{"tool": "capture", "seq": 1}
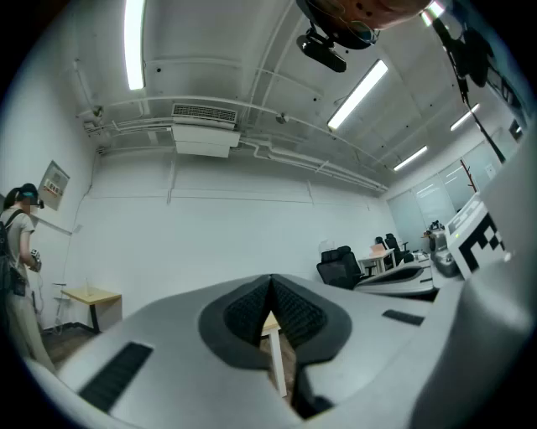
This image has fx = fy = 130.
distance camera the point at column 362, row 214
2.96 m
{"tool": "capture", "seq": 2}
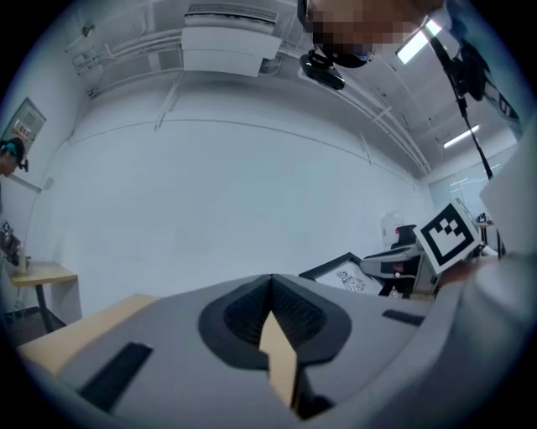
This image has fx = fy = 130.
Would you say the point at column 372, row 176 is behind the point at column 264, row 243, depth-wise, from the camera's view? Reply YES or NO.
YES
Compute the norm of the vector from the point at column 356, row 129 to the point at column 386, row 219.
1.42 m
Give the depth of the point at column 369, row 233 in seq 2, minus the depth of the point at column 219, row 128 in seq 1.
-0.27 m
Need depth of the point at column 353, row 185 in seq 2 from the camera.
1.14 m
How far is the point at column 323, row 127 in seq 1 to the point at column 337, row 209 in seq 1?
1.72 m
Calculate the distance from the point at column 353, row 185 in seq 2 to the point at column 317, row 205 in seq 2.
0.56 m
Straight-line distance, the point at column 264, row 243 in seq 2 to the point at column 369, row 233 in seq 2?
1.10 m
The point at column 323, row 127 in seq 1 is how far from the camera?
2.07 m
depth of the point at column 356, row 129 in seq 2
1.51 m
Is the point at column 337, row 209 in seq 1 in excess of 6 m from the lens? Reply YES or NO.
NO
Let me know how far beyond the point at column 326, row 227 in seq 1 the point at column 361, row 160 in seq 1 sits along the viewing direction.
0.70 m
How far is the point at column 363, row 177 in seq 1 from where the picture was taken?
2.61 m
